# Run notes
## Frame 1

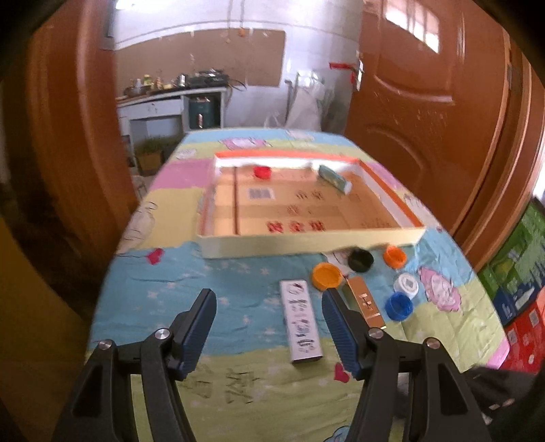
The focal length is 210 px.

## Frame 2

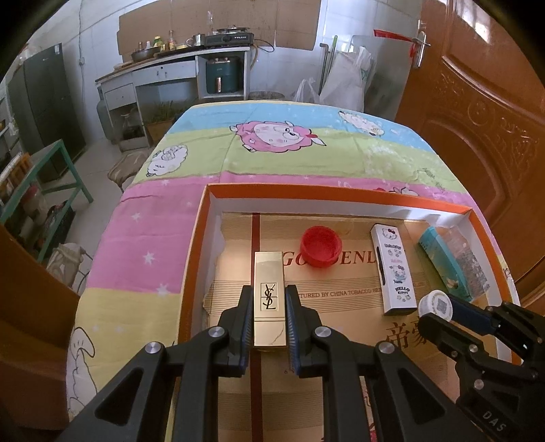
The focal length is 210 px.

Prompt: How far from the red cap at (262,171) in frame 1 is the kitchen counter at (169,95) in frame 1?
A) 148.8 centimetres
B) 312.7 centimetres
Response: A) 148.8 centimetres

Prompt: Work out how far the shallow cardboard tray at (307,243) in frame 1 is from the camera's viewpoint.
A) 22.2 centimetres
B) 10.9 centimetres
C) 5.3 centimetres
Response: A) 22.2 centimetres

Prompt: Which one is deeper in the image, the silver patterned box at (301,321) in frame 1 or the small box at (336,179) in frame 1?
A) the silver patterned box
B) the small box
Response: B) the small box

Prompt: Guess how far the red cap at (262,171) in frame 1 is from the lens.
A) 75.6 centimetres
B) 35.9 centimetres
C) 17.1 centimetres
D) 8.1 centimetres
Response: B) 35.9 centimetres

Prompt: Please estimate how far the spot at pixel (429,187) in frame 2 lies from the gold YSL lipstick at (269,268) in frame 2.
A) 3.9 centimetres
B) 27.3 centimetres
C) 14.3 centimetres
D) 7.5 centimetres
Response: B) 27.3 centimetres

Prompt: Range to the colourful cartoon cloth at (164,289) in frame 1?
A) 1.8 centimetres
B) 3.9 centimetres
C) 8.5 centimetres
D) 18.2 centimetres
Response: D) 18.2 centimetres

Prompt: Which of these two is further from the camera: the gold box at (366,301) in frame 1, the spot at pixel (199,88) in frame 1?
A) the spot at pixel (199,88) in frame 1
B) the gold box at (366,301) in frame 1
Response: A) the spot at pixel (199,88) in frame 1

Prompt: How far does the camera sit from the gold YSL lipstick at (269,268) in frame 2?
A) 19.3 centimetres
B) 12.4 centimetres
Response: B) 12.4 centimetres

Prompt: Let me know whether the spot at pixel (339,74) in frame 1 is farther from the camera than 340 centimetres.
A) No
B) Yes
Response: A) No

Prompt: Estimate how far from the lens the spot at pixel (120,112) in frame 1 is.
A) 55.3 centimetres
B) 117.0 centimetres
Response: B) 117.0 centimetres

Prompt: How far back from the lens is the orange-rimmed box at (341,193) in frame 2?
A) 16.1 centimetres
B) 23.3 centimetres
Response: A) 16.1 centimetres

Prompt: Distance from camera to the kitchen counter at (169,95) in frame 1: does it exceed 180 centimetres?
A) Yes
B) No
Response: B) No

